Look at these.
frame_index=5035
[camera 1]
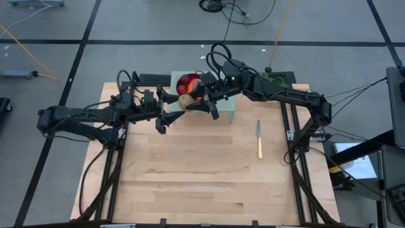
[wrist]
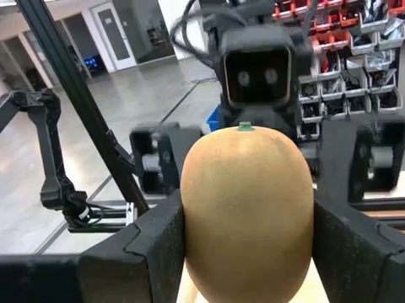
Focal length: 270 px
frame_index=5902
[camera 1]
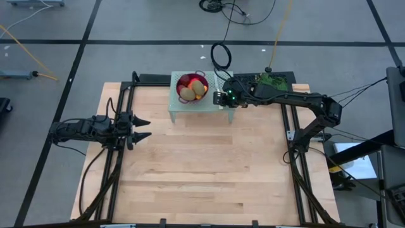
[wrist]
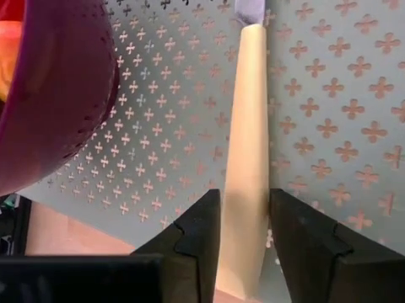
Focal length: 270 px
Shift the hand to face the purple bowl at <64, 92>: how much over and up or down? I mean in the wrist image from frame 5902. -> left: 0.071 metres; up: 0.040 metres
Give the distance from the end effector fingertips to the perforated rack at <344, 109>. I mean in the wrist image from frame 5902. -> 0.051 metres
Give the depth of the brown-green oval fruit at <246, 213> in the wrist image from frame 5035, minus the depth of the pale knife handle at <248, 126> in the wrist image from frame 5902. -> -0.028 metres
